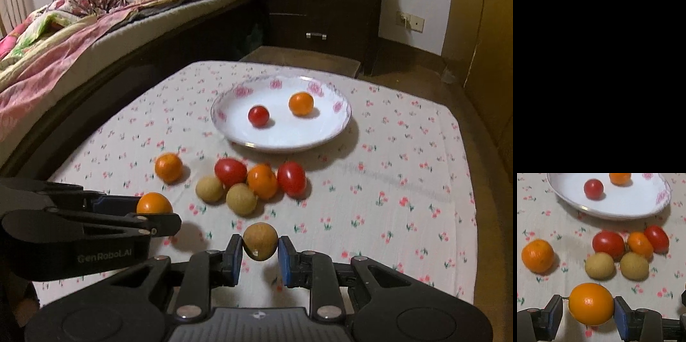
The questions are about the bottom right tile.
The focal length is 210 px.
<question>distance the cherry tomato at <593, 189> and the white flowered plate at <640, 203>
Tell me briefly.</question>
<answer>7.8cm</answer>
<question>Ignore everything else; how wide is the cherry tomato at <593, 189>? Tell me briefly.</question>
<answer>Just about 2.9cm.</answer>
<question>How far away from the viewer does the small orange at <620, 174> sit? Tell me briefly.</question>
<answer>Roughly 31.5cm from the viewpoint.</answer>
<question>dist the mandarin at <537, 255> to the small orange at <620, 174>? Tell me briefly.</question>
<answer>Roughly 19.6cm.</answer>
